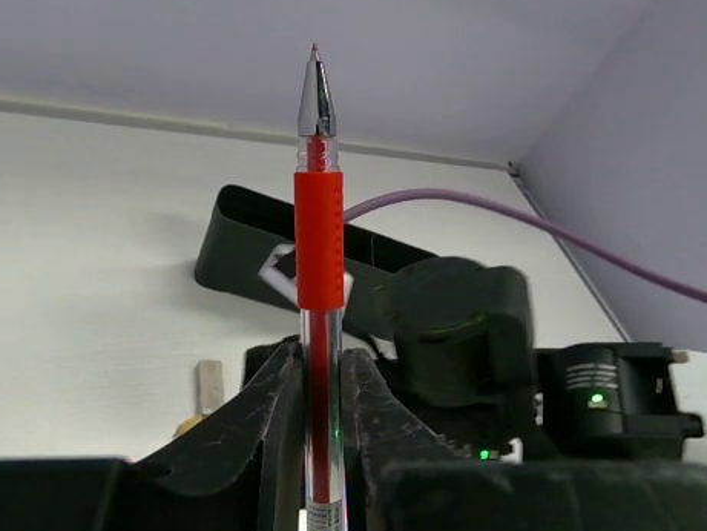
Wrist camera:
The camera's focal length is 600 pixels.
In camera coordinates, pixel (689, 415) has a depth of 11 inches.
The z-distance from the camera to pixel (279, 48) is 29 inches.
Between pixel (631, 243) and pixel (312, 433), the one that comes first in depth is pixel (312, 433).
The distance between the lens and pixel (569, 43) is 36 inches.
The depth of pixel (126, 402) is 19 inches.
